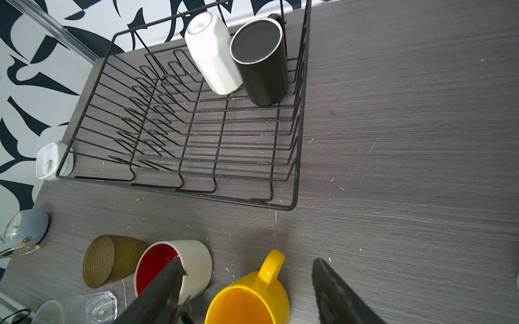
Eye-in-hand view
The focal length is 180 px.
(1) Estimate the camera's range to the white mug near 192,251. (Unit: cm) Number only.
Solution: 27.7
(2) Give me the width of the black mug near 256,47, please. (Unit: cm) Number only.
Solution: 7.7
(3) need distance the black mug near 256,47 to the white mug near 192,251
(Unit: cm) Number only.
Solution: 29.9
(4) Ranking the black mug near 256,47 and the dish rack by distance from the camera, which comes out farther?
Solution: dish rack
